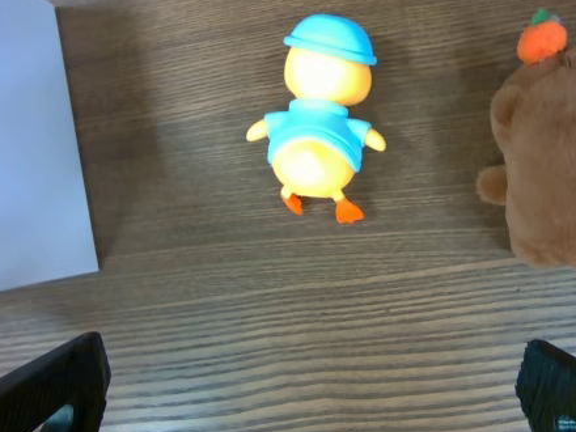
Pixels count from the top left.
Camera's-eye view: which sideways move, right or left, would risk hitting the orange ball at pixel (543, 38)?
Right
After turning the printed photo 180 degrees, which side of the orange ball is the blue hat on, right or left?
Right
